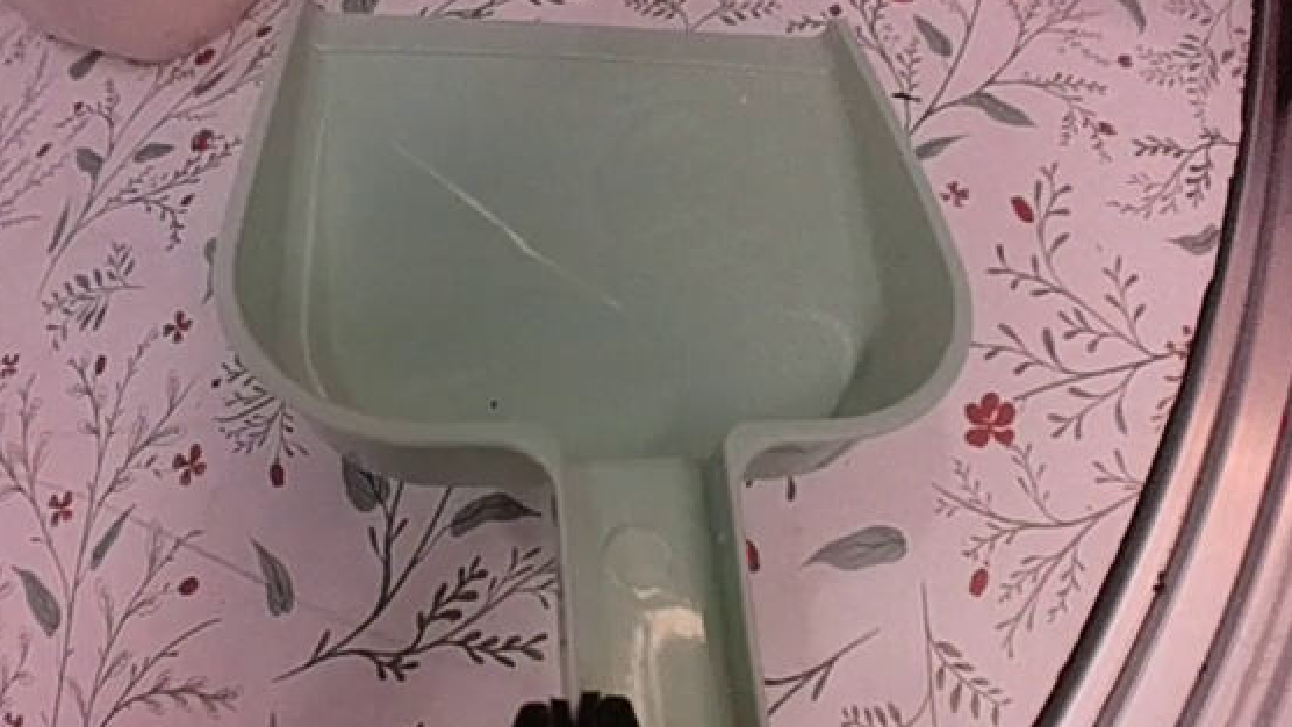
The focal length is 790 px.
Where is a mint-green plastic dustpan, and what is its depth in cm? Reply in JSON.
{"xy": [637, 270], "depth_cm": 15.7}
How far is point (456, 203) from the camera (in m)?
0.16
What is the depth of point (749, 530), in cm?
21.6
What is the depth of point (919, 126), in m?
0.26
